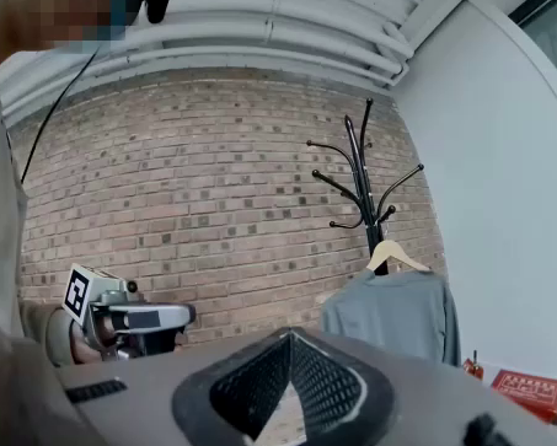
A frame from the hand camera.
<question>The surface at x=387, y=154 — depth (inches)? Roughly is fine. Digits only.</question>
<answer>46</answer>
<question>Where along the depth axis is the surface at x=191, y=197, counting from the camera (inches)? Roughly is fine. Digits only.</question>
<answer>32</answer>
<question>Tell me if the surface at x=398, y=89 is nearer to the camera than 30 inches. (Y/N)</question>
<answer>N</answer>
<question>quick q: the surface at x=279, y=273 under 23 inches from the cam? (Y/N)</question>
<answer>N</answer>
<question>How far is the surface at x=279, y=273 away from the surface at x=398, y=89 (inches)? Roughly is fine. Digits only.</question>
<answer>75</answer>
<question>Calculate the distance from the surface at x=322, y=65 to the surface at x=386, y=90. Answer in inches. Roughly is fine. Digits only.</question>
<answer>27</answer>
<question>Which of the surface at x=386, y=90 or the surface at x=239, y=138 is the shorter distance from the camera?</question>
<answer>surface at x=239, y=138</answer>
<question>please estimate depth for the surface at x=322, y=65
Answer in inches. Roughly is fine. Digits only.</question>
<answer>52</answer>
